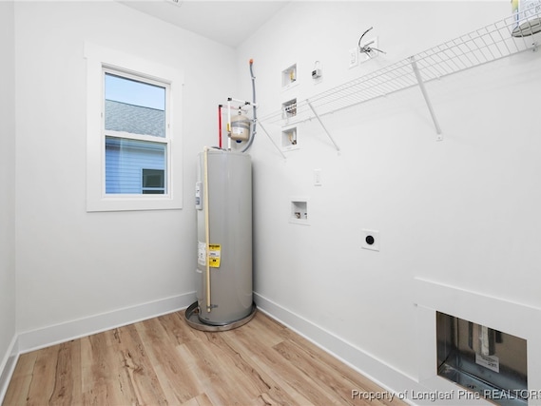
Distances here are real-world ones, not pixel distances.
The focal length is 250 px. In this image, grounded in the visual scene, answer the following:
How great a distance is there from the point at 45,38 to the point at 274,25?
5.63 ft

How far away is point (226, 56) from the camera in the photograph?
8.84ft

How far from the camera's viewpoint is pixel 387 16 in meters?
1.37

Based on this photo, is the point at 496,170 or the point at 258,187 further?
the point at 258,187

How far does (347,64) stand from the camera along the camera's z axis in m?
1.59

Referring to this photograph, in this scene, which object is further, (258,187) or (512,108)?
(258,187)

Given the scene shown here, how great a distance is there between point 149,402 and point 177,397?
136 mm

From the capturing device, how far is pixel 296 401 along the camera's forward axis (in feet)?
4.36

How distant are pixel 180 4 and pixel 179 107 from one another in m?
0.81

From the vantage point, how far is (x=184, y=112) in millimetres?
2441

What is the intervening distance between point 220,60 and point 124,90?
0.99m

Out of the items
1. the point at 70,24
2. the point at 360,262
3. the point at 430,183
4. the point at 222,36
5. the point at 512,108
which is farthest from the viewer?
the point at 222,36

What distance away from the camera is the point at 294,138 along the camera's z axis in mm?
2070

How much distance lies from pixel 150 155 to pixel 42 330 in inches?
60.0

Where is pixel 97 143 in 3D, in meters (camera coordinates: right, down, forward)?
(-1.35, -0.47, 2.04)

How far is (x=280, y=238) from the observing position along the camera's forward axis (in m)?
2.20

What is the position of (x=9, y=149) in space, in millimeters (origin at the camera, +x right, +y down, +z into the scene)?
(-1644, -337, 1670)

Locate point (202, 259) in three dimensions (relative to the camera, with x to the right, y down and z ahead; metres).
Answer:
(-0.55, 0.47, 2.12)

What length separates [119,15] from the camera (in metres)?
2.15

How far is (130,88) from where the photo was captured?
7.47 feet

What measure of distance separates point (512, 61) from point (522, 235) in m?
0.70

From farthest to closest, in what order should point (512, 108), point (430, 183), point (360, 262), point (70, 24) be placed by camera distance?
1. point (70, 24)
2. point (360, 262)
3. point (430, 183)
4. point (512, 108)

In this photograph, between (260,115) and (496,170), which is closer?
(496,170)
